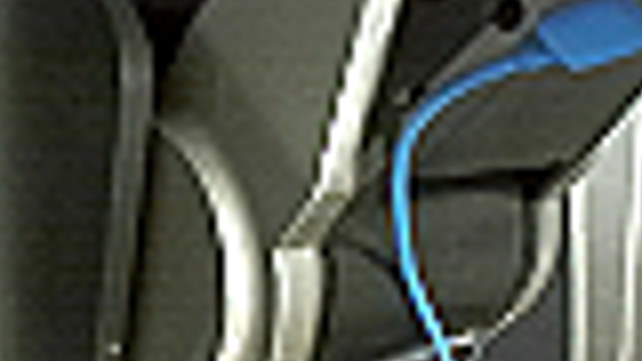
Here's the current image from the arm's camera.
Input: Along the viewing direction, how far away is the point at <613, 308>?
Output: 142.3 cm.
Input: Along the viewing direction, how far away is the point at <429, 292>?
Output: 26.0 cm.
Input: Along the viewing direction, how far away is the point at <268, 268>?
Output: 20.6 cm.
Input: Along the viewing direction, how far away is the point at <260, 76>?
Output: 20.7 cm.
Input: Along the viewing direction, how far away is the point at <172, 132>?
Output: 22.3 cm.
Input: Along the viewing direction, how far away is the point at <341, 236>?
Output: 22.1 cm.
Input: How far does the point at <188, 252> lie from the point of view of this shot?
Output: 22.1 cm.
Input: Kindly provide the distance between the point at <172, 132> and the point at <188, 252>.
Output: 3.7 cm.
